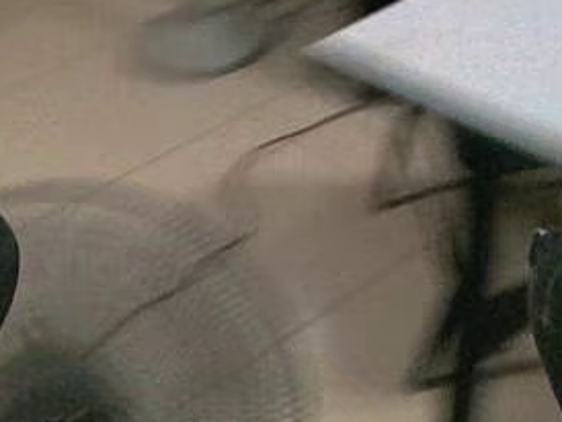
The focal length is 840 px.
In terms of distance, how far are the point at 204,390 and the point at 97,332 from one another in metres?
0.10

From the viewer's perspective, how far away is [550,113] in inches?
14.59

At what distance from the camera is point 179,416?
2.293 ft

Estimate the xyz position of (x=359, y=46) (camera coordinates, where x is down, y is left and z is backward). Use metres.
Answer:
(-0.084, -0.040, -0.436)

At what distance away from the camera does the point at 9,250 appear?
3.84 inches

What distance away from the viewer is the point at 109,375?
682 millimetres

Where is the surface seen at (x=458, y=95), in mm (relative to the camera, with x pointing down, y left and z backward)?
(-52, -78, -384)

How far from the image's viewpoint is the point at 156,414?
27.21 inches

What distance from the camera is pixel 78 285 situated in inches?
26.79

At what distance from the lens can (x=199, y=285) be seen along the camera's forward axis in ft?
2.30

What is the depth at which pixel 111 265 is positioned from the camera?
0.68 metres

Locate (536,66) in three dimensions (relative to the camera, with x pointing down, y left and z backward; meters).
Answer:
(-0.067, -0.117, -0.402)

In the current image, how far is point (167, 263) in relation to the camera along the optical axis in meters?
0.69

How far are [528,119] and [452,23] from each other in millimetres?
103
